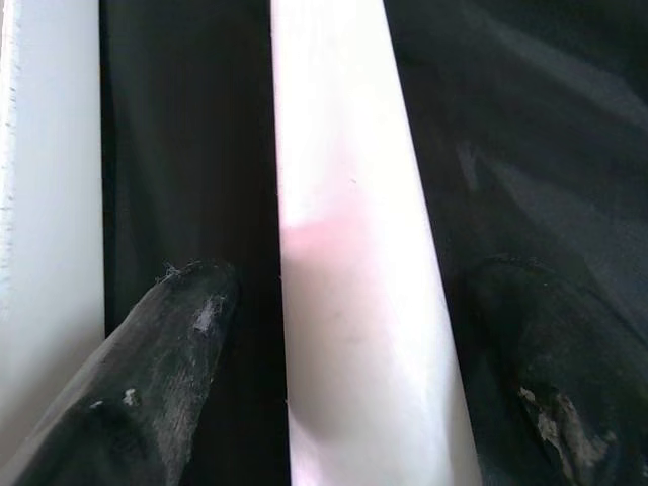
The depth at point (92, 332) is 10 cm.
Out of point (421, 79) and point (340, 203), closest to the camera is point (340, 203).
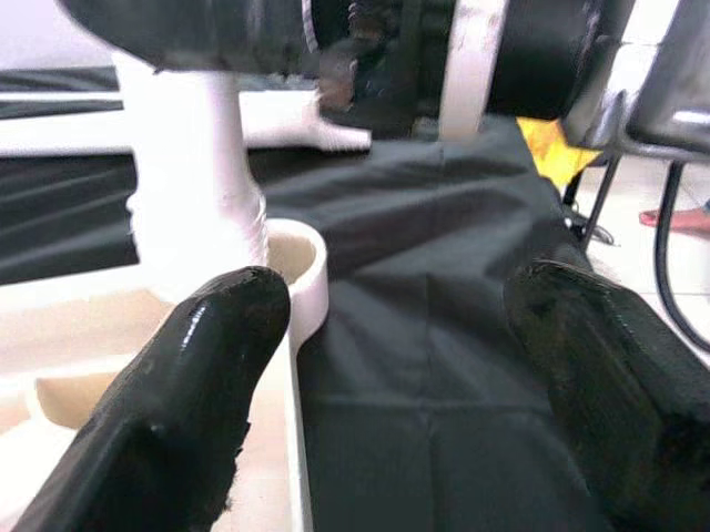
The depth at point (341, 196) is 35 cm.
Out of point (579, 453) and point (325, 487), closest to the camera is point (579, 453).
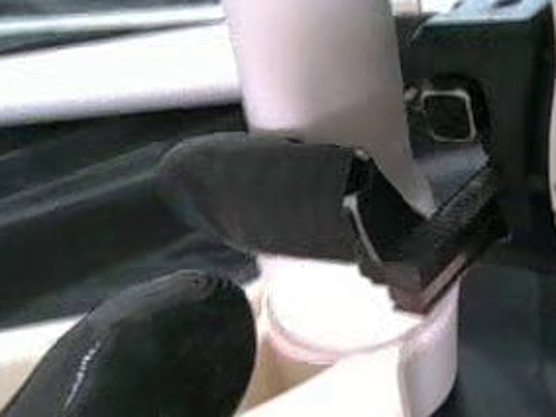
The depth at point (236, 292) is 10 cm.
Out of point (230, 185) and point (539, 404), closest to the camera is point (230, 185).
